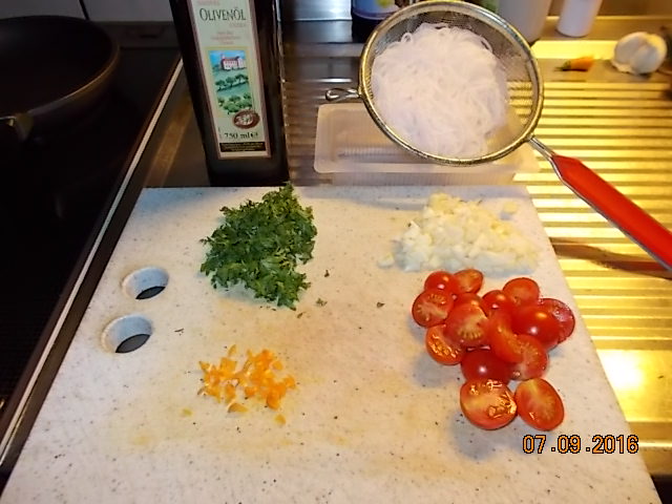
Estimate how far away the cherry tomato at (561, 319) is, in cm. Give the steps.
Edges: (542, 298), (563, 341)
Physical size ~ 3.0 cm
Size in pixels = sqrt((563 - 542)**2 + (341 - 298)**2) = 48 px
Focal length ~ 500 px
Distance from the camera = focal length * physical size / size in pixels = 500 * 3.0 / 48 = 31.2 cm
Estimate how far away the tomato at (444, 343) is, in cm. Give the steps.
Edges: (428, 328), (456, 365)
Physical size ~ 2.8 cm
Size in pixels = sqrt((456 - 428)**2 + (365 - 328)**2) = 46 px
Distance from the camera = focal length * physical size / size in pixels = 500 * 2.8 / 46 = 30.4 cm
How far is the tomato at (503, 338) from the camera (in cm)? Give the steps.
Edges: (489, 316), (519, 363)
Physical size ~ 3.2 cm
Size in pixels = sqrt((519 - 489)**2 + (363 - 316)**2) = 56 px
Distance from the camera = focal length * physical size / size in pixels = 500 * 3.2 / 56 = 28.6 cm
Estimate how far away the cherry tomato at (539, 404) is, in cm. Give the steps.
Edges: (539, 378), (539, 430)
Physical size ~ 2.8 cm
Size in pixels = 430 - 378 = 52 px
Distance from the camera = focal length * physical size / size in pixels = 500 * 2.8 / 52 = 26.9 cm
